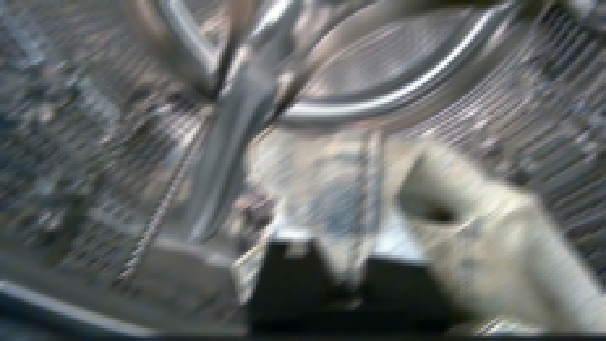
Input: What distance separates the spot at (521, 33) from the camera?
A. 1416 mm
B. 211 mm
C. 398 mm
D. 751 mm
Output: C
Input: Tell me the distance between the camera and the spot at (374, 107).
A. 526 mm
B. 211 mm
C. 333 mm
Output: A
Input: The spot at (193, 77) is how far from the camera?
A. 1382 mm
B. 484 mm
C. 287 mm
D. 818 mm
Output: B
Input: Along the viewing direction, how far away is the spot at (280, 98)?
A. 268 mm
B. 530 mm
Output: B
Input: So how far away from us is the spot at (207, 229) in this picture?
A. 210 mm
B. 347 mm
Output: B
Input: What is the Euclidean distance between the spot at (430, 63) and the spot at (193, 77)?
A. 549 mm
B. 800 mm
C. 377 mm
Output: C
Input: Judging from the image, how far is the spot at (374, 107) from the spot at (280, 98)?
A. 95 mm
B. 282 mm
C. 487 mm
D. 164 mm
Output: D
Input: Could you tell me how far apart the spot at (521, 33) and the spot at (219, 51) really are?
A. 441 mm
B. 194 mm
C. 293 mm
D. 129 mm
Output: A
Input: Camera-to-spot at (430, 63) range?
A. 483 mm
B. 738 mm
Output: A
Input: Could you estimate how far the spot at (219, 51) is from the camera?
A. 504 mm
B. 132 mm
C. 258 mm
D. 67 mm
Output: A
